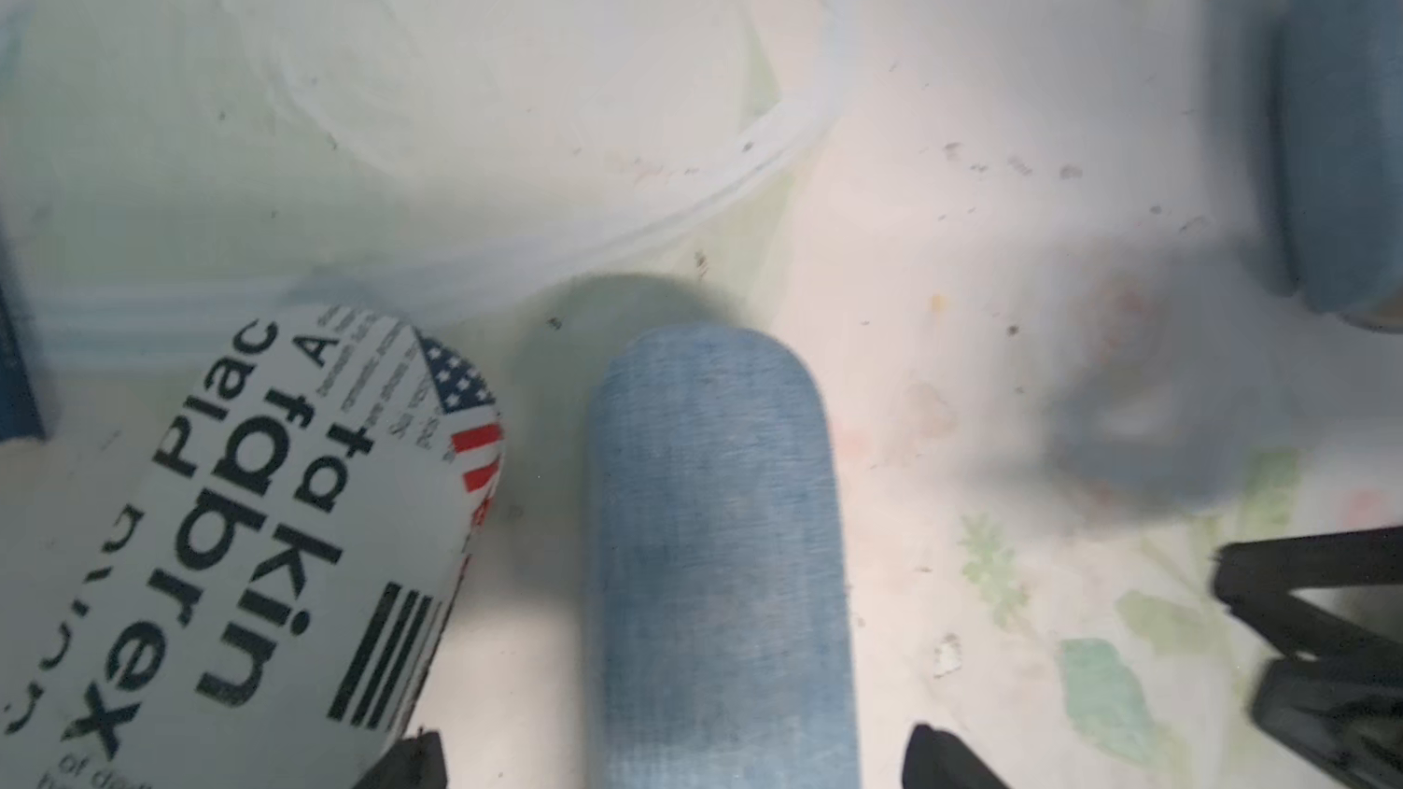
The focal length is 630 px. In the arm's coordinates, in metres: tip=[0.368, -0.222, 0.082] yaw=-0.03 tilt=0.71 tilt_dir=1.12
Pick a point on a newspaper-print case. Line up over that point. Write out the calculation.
Newspaper-print case: pixel (234, 564)
Going straight down, the gripper lands at: (622, 682)
Offset right in the picture ~ -0.069 m
Offset up in the picture ~ 0.024 m
Picture right, in the arm's axes = (cos(yaw), sin(yaw)) = (cos(-0.03), sin(-0.03)) = (1.000, -0.030)
Picture up, in the arm's axes = (-sin(yaw), cos(yaw)) = (0.030, 1.000)
Move = offset right * picture right + offset up * picture up = -0.069 * (1.000, -0.030) + 0.024 * (0.030, 1.000) = (-0.068, 0.026) m
Goal = tip + move = (0.368, -0.222) + (-0.068, 0.026) = (0.300, -0.196) m
Length of the move = sqrt((-0.068)**2 + 0.026**2) = 0.073 m
Lined up before the move (within 0.02 m)? 0.073 >= 0.02, so no
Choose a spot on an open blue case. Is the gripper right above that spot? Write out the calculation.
Open blue case: pixel (1368, 118)
Going straight down, the gripper lands at: (622, 682)
Offset right in the picture ~ 0.276 m
Offset up in the picture ~ 0.161 m
Picture right, in the arm's axes = (cos(yaw), sin(yaw)) = (cos(-0.03), sin(-0.03)) = (1.000, -0.030)
Picture up, in the arm's axes = (-sin(yaw), cos(yaw)) = (0.030, 1.000)
Move = offset right * picture right + offset up * picture up = 0.276 * (1.000, -0.030) + 0.161 * (0.030, 1.000) = (0.281, 0.153) m
Goal = tip + move = (0.368, -0.222) + (0.281, 0.153) = (0.649, -0.069) m
Length of the move = sqrt(0.281**2 + 0.153**2) = 0.320 m
Lined up (within 0.02 m)? 0.320 >= 0.02, so no
